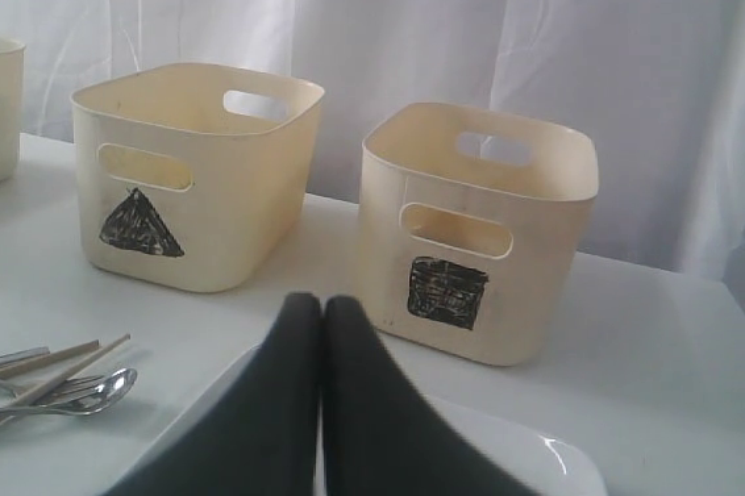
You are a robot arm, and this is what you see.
Q: Scanning this image right to left, as in Arabic, would you reach the large white square plate at 521,461 after or before the centre?
A: Before
Q: If the camera turned toward the triangle bin at 194,167 and badly overshot, from which edge of the view would the triangle bin at 194,167 leave, right or left?
A: Right
